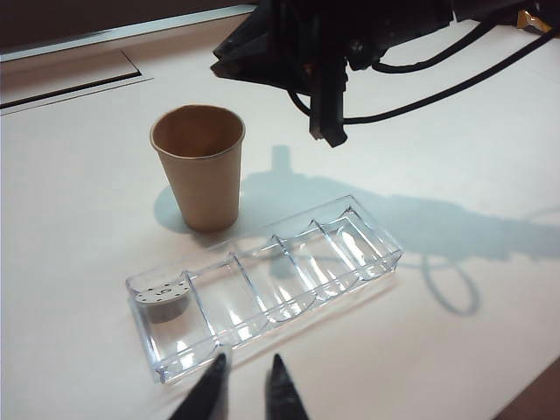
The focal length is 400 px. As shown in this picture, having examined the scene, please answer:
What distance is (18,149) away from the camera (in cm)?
43.3

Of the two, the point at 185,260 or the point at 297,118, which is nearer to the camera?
the point at 185,260

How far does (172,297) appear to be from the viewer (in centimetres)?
29.3

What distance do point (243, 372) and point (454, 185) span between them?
28.8cm

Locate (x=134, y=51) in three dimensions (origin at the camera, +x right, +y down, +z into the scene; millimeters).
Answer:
(-234, -244, 610)

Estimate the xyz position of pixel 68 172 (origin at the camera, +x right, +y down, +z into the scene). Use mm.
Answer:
(-224, -39, 409)

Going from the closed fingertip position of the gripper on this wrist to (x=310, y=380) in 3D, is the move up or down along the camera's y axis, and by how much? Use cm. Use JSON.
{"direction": "down", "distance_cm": 7.6}

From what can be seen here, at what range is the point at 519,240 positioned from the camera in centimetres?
36.6

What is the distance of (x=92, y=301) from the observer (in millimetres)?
305

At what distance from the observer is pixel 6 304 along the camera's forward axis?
0.986 feet

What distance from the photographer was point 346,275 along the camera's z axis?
33.0 cm

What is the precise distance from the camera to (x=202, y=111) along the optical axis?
34.1cm

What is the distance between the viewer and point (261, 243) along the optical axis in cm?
35.2

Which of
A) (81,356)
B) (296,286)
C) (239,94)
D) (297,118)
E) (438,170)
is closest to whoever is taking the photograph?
(81,356)

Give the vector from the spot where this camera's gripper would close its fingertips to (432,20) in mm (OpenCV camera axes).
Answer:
(86, -139, 117)

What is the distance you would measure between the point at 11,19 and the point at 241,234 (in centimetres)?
47.1

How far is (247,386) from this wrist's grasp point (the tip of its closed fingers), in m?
0.185

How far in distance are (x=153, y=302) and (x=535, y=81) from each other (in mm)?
610

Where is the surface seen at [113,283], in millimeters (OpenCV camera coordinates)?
(-138, 57, 317)

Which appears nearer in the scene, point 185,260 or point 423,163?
point 185,260

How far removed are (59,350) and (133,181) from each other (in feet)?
0.588

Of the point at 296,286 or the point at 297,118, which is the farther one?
the point at 297,118

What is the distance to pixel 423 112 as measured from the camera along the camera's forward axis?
52.0 cm

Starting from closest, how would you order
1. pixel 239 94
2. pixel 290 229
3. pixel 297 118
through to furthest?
pixel 290 229 → pixel 297 118 → pixel 239 94

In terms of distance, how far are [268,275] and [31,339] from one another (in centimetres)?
17.5

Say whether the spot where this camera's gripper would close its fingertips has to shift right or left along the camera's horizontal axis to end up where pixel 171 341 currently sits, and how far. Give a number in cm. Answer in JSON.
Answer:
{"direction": "left", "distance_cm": 7.3}

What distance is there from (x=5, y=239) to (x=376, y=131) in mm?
398
